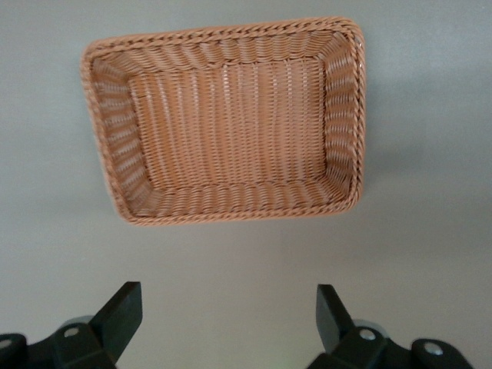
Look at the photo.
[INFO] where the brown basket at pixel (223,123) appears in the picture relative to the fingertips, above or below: above
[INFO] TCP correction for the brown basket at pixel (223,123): 2.7 centimetres to the left, 13.2 centimetres up
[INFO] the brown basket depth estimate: 43.3 centimetres
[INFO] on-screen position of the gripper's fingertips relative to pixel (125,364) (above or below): above
